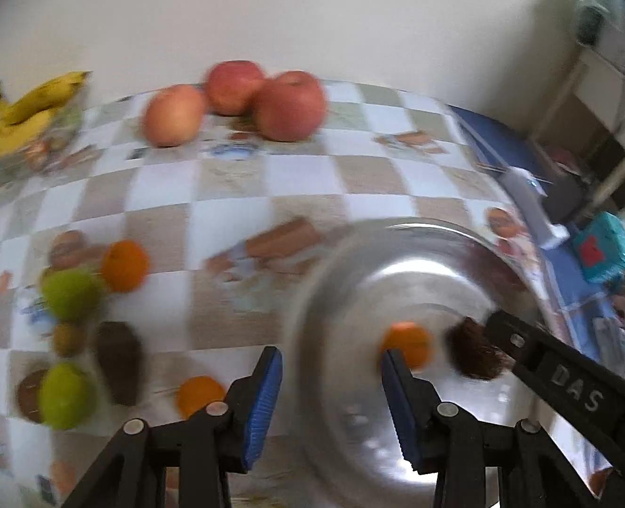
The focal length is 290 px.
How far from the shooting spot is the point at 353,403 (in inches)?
6.67

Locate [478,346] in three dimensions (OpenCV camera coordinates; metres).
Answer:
(0.123, 0.067, 0.181)

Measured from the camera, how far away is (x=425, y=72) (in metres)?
0.380

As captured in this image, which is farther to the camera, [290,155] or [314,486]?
[290,155]

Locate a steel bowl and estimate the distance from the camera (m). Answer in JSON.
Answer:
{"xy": [418, 248], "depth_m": 0.222}

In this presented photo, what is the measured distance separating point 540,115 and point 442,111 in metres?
0.281

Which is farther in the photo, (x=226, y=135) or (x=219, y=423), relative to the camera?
(x=226, y=135)

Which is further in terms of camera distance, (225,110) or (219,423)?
(225,110)

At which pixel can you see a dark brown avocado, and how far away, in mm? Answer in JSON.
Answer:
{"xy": [472, 354], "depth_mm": 184}

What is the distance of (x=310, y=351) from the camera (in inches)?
6.76

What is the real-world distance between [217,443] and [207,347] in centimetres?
12.8

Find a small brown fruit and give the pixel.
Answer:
(68,338)

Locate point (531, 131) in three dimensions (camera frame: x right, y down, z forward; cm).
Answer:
(46.4, -27.8, 44.9)

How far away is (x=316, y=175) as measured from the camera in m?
0.262

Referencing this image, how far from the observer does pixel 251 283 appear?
0.675ft

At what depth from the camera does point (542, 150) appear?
42.8cm

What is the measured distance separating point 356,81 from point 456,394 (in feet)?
1.429

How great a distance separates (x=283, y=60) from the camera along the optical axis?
0.350 metres

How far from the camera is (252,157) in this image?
27.0 cm

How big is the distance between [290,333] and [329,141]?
225 mm
